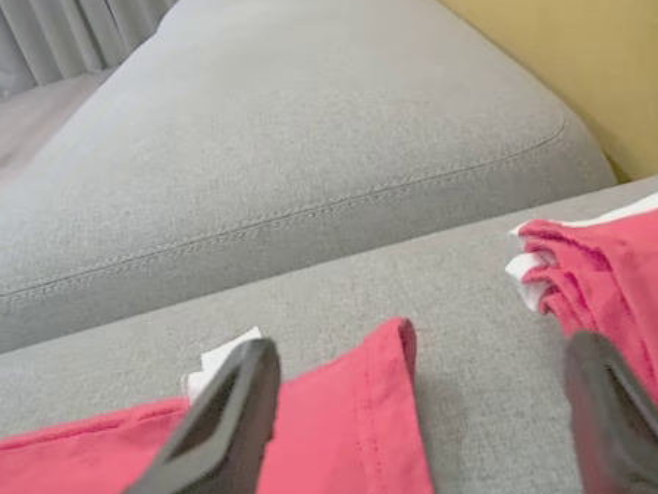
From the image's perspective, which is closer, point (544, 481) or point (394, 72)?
point (544, 481)

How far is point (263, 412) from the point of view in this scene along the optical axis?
0.313ft

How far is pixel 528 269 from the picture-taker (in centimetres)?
22.2

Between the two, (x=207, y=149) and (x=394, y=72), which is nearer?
(x=207, y=149)

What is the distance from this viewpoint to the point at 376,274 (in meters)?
0.329

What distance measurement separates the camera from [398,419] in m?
0.200

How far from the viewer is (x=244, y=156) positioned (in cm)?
59.1

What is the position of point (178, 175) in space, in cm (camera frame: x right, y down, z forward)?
(-11.7, -5.5, 59.1)

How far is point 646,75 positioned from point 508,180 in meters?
0.129

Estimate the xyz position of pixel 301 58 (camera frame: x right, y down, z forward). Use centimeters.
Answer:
(-2.7, -20.3, 80.6)

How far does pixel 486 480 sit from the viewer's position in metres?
0.188

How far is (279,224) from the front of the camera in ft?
1.742

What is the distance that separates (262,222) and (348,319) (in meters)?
0.254

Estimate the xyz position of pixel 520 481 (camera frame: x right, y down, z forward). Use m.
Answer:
(0.051, 0.062, 0.183)

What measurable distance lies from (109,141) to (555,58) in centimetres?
43.5

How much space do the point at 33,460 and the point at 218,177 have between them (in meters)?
0.355

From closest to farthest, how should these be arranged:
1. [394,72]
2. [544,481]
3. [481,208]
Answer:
[544,481] → [481,208] → [394,72]

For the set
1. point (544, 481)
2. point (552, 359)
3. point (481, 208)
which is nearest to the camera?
point (544, 481)

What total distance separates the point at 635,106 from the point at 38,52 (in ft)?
11.318

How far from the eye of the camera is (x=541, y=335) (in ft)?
0.785

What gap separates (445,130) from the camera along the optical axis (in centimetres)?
55.2

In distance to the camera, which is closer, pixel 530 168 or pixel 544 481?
pixel 544 481

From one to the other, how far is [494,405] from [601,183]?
14.83 inches
